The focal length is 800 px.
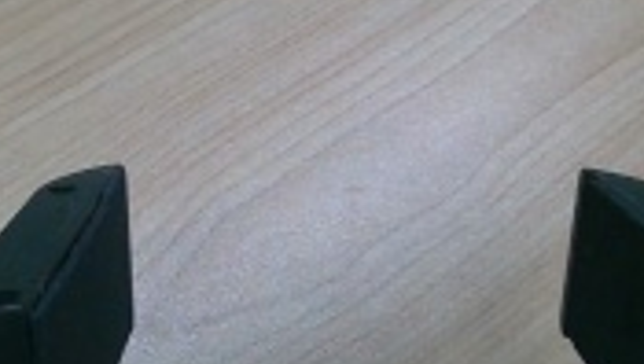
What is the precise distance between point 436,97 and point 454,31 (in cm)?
1.9

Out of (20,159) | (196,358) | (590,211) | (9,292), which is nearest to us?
(9,292)

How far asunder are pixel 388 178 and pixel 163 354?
5.2cm

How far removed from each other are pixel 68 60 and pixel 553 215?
0.100 m

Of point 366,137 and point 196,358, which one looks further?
point 366,137

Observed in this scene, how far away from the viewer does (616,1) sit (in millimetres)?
178

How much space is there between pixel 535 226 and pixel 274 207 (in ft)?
0.153

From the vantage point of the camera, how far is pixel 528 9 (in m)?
0.176

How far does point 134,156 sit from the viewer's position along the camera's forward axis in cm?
15.0

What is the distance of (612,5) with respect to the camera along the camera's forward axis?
0.582 feet

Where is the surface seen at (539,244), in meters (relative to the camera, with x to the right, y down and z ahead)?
(0.038, 0.011, 0.143)

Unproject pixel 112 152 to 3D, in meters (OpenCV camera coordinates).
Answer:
(-0.040, -0.006, 0.150)

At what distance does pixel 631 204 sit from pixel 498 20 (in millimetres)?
91

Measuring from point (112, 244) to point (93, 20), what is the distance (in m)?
0.092

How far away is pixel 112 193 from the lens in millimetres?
93

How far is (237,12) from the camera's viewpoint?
0.565 ft

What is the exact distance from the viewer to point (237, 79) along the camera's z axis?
161 millimetres

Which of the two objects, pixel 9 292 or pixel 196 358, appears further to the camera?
pixel 196 358

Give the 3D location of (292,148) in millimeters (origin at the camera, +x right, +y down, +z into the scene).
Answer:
(-6, -6, 152)

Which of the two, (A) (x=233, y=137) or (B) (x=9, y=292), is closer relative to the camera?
(B) (x=9, y=292)

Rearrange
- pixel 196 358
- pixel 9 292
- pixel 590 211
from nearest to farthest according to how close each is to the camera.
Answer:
1. pixel 9 292
2. pixel 590 211
3. pixel 196 358

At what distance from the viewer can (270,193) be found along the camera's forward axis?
0.480 feet

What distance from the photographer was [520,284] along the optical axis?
13.8cm
